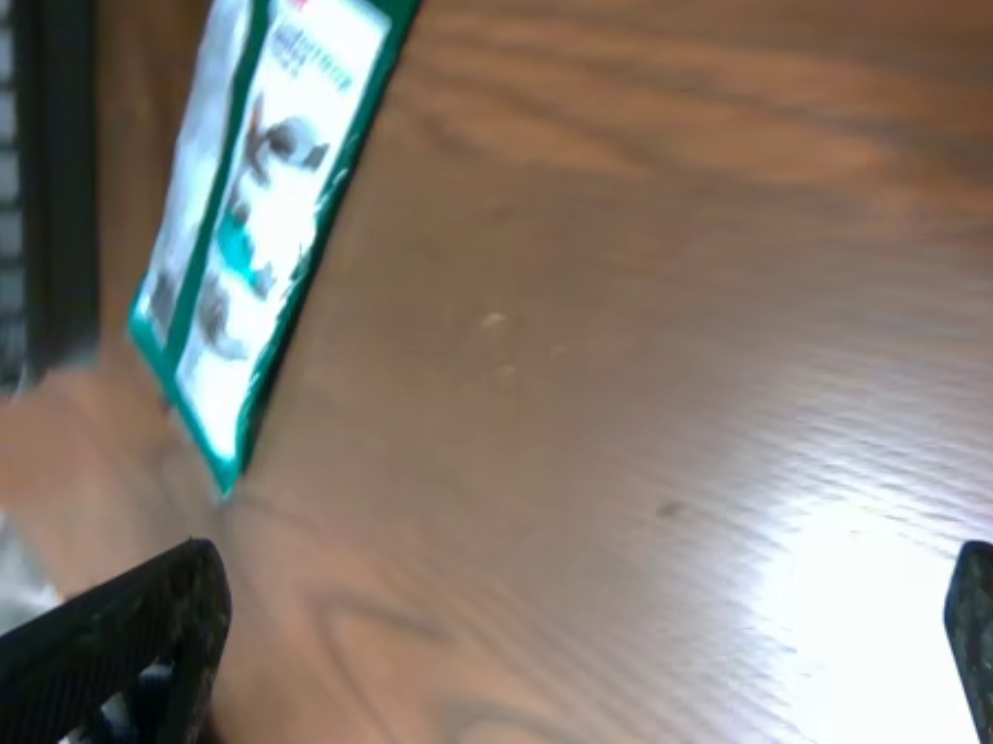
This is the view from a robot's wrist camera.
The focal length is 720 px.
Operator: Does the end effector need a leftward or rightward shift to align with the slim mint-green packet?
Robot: Left, as far as I can tell.
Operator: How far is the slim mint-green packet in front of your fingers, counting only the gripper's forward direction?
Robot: About 219 mm.
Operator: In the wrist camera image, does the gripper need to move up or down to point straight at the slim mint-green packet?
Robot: Should be up.
